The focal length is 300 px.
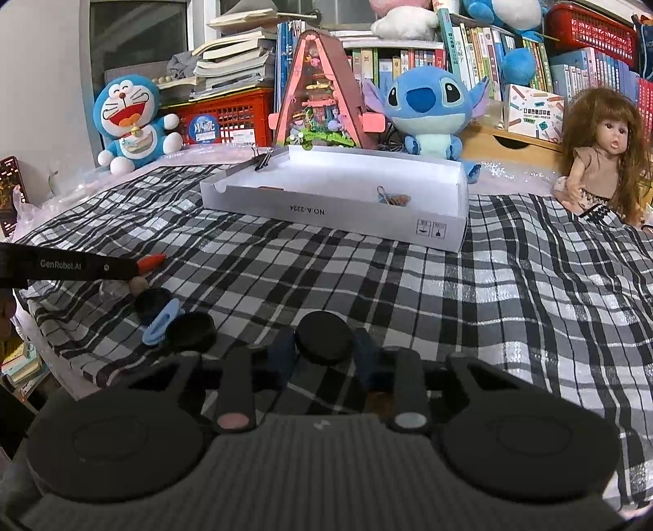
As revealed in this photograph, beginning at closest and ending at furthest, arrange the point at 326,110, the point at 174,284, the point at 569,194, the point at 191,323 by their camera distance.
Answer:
the point at 191,323
the point at 174,284
the point at 569,194
the point at 326,110

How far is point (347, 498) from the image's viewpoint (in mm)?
37

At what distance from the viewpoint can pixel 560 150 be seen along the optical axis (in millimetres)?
421

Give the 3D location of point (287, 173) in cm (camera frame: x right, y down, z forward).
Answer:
(-5.6, -13.4, 45.5)

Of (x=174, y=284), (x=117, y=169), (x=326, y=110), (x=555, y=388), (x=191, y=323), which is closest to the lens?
(x=555, y=388)

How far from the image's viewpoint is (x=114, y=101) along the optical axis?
50.2 cm

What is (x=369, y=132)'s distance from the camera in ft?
1.693

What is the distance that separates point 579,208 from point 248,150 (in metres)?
0.641

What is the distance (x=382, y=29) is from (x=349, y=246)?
0.533 metres

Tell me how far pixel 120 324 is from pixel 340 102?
44.6 cm

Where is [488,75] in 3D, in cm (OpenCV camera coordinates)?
(33.5, -37.5, 46.7)

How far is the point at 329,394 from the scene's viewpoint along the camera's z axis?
15.1 centimetres

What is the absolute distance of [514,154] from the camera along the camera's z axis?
0.467 metres

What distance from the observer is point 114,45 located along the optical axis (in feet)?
1.689

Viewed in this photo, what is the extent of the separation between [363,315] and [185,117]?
2.406 ft

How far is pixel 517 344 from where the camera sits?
0.516ft

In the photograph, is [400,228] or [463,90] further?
[463,90]

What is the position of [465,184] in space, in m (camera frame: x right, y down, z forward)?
(0.173, -0.092, 0.335)

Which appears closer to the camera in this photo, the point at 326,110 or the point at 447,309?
the point at 447,309

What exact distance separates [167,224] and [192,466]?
0.342 metres

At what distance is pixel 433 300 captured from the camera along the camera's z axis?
0.210m

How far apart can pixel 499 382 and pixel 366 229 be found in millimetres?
224
